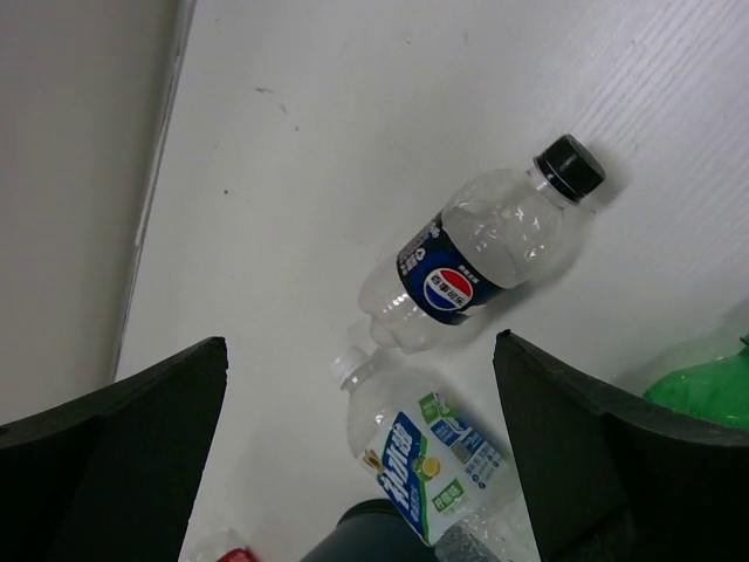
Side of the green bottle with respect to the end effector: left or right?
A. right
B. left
A
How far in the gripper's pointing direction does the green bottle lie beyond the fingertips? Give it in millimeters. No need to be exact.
12 mm.
